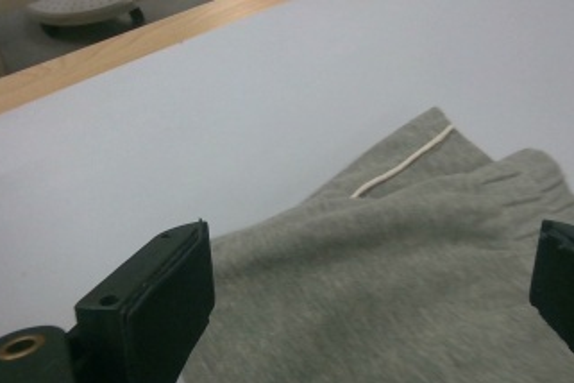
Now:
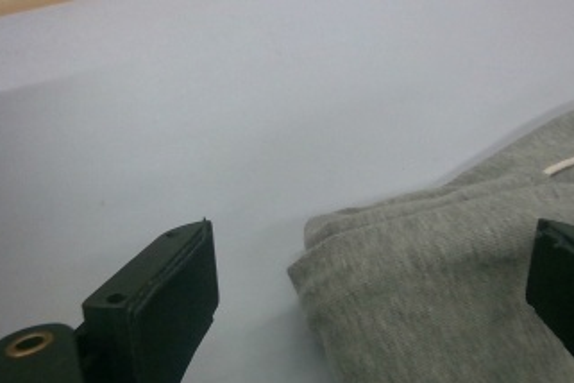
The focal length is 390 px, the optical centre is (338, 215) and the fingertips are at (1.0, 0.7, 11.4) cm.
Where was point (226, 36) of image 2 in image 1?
[126, 121]
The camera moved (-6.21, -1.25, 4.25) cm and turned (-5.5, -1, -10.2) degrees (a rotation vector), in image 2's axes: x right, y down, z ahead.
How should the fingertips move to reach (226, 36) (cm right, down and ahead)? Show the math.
Same point in image 1: (126, 121)
Lens distortion: small
With the camera's turn undone = (126, 121) rotated by (5.5, 1, 10.2) degrees = (152, 45)
Shift in x = 152 - 226 = -74 px
Pixels from centre = 152 - 338 = -186 px
Depth = (focal length · move right - pixels from centre · move ahead) / shift = (390 · (-6.21) - (-186) · 4.25) / (-74) = (-2421.9 - (-790.5)) / (-74) = -1631.4 / (-74) = 22.0 cm
Right of the camera = (x - centre x) · depth / focal length = (226 - 338) · 22.0 / 390 = -6.3 cm
Down from the camera = (y - centre y) · depth / focal length = (36 - 215) · 22.0 / 390 = -10.1 cm
Offset = (right, down, depth) - fingertips = (-6.3, -10.1, 22.0) - (1.0, 0.7, 11.4) = (-7.3, -10.8, 10.6) cm
Between the fingers? no
